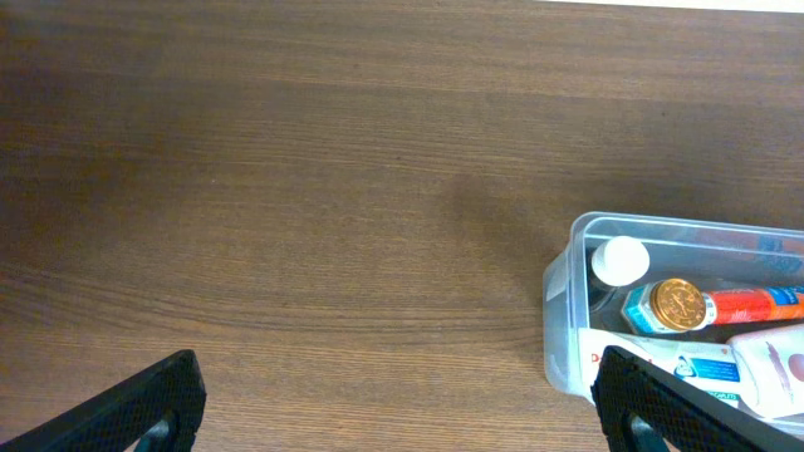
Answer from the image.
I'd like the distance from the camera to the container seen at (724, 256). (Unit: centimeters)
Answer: Approximately 32.8 cm.
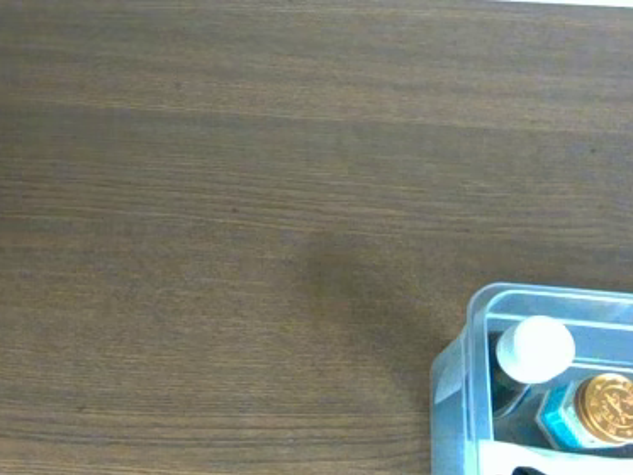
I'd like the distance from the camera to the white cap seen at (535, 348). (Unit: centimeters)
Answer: Approximately 26.5 cm.
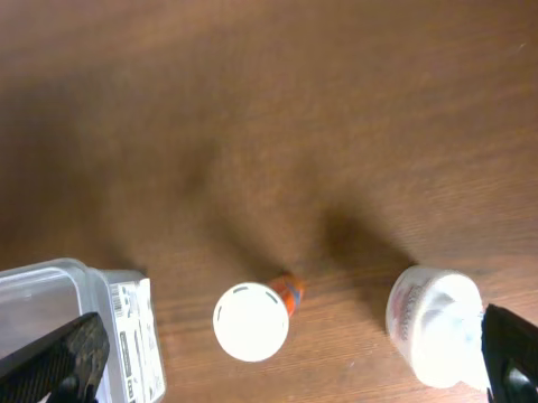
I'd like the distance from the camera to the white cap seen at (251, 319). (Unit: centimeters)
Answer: Approximately 16.3 cm.
